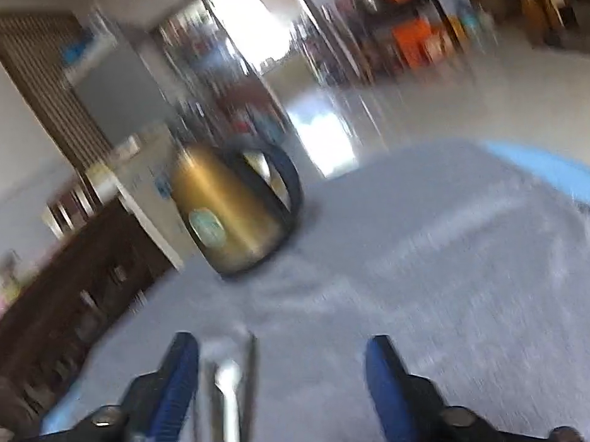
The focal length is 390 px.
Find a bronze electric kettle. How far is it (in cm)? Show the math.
Pixel: (234, 214)
Edge pixels: (184, 223), (295, 167)
Size in the image = √((295 - 184)² + (223 - 167)²) = 124 px
Actual size ≈ 19.2 cm
Distance = focal length · actual size / size in the image = 390 · 19.2 / 124 = 60.4 cm
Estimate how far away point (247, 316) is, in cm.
51.9
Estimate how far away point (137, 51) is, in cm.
269.0
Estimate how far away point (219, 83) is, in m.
4.378
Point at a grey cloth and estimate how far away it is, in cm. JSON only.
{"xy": [542, 311], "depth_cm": 26.2}
